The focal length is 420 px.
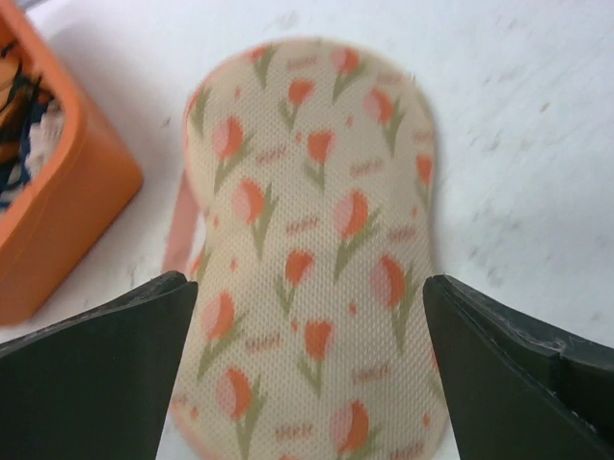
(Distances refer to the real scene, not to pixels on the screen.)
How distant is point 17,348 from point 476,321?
9.9 cm

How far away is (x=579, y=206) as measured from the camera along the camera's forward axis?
25.4cm

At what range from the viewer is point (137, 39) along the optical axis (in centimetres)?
50.3

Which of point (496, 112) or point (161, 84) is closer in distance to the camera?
point (496, 112)

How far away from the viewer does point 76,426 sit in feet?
0.259

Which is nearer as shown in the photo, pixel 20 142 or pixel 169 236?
pixel 169 236

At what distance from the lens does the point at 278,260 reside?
0.876 feet

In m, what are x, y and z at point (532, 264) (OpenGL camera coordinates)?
(0.141, -0.021, -0.257)

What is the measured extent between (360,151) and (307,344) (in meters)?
0.130

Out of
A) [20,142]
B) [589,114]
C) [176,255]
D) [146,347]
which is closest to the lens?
[146,347]

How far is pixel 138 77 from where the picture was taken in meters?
0.481

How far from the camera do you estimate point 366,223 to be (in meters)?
0.261

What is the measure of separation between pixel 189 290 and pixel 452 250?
192 mm

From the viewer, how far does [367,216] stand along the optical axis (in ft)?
0.863

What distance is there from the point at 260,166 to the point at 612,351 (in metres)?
0.242

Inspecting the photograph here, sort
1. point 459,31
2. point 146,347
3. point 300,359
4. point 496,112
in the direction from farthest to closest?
point 459,31, point 496,112, point 300,359, point 146,347

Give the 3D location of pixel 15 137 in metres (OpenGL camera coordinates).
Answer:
(-0.306, 0.098, -0.442)

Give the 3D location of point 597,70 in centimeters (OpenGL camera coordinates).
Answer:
(19.3, 10.6, -27.1)

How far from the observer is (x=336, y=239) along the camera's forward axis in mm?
261

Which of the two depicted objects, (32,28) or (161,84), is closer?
(32,28)

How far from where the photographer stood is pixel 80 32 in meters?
0.565

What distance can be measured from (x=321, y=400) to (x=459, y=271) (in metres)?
0.122

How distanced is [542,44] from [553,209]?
12.3cm
